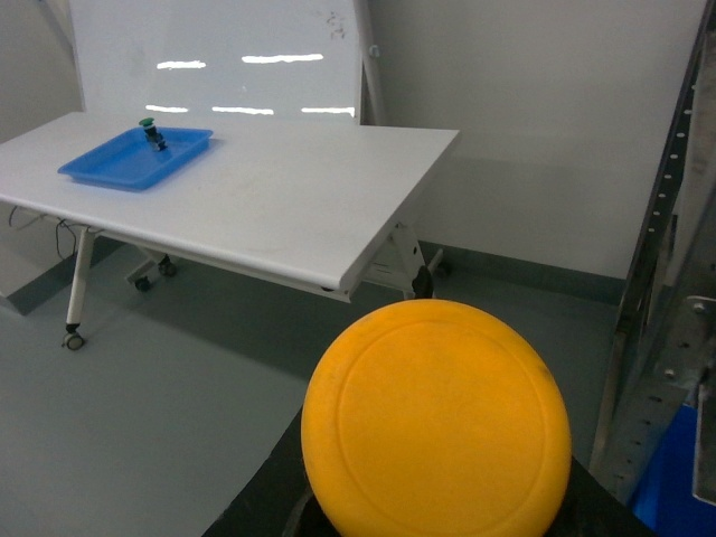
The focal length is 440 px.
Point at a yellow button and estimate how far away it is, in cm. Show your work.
Pixel: (436, 421)
Edge pixels: (301, 417), (567, 417)
Size in pixels = 567 - 301 = 266 px
Real size ≈ 4.1 cm
Depth = focal length · real size / size in pixels = 440 · 4.1 / 266 = 6.8 cm
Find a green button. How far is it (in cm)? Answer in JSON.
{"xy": [147, 129], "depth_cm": 108.1}
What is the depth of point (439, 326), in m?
0.071
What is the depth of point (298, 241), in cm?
70.9
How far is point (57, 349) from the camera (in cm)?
175.0
